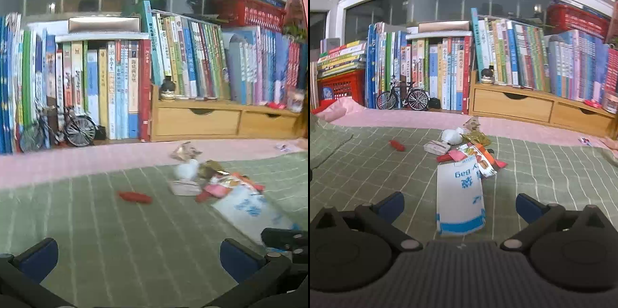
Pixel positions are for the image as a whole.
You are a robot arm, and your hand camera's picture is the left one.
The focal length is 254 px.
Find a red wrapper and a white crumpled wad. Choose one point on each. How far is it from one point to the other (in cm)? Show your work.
Red wrapper: at (135, 197), depth: about 34.1 cm
White crumpled wad: at (186, 170), depth: about 38.4 cm
Gap across the image: about 8.6 cm
Depth gap = 38.4 - 34.1 = 4.3 cm
Total distance = sqrt(gap across the image^2 + depth gap^2) = sqrt(8.6^2 + 4.3^2) = 9.6 cm
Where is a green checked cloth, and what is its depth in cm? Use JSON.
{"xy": [109, 236], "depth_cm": 27.4}
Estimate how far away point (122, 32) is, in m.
0.47
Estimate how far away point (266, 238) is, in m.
0.21
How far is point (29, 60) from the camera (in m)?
0.43
